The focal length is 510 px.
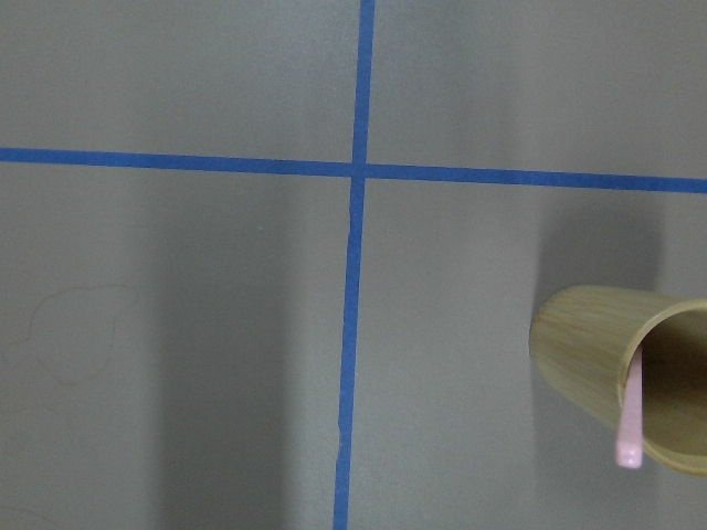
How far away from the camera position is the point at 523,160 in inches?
13.97

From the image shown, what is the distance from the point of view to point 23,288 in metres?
0.358

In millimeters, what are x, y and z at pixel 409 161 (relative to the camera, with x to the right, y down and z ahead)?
(38, -71, 356)

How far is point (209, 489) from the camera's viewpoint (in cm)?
35.9

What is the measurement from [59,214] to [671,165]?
0.428 metres

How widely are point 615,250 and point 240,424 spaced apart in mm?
289

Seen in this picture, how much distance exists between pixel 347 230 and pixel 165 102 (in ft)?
0.510

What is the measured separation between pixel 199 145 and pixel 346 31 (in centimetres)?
12.9

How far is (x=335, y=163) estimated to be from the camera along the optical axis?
356mm

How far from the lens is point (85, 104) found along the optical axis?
14.03 inches

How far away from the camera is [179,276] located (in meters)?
0.358

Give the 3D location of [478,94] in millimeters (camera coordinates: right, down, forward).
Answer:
(86, -117, 355)

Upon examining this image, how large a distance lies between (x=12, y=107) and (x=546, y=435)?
43.8 cm

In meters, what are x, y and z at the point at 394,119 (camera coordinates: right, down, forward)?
(0.028, -0.100, 0.355)

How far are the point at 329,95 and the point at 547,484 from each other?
12.24 inches

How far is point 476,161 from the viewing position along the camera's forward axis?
35.5 cm

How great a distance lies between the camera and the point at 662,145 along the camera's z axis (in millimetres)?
354

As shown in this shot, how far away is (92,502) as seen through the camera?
359mm
